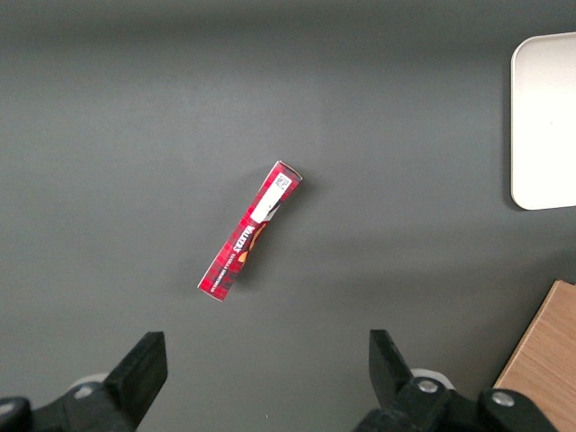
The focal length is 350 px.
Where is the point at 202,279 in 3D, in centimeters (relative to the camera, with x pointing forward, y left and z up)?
(55.6, 14.1, -9.4)

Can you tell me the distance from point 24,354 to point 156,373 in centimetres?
64.5

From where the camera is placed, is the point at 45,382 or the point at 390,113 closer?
the point at 390,113

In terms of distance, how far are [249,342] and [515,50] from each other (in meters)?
0.62

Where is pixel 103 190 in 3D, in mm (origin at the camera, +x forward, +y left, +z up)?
(554, 299, 48)

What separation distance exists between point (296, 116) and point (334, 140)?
6.9 centimetres

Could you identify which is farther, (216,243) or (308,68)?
(216,243)

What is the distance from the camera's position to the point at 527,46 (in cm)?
52.0

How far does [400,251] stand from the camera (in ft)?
1.88

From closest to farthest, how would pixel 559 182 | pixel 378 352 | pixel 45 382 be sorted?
pixel 378 352, pixel 559 182, pixel 45 382

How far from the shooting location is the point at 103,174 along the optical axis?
550mm

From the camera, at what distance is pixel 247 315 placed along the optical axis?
590 mm

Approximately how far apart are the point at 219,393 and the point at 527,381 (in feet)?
1.68

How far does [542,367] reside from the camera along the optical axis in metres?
0.55

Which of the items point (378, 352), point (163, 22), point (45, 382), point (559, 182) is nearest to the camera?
point (378, 352)

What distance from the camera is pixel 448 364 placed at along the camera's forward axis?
618 mm

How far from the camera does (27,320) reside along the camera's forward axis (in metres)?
0.59

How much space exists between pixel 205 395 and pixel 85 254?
31.8 cm

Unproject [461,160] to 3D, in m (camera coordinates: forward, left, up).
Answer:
(0.549, -0.269, 0.095)

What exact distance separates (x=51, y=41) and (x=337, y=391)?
725 mm

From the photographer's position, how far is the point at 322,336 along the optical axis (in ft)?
1.96

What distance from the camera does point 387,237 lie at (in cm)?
56.8

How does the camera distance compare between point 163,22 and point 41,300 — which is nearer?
point 163,22
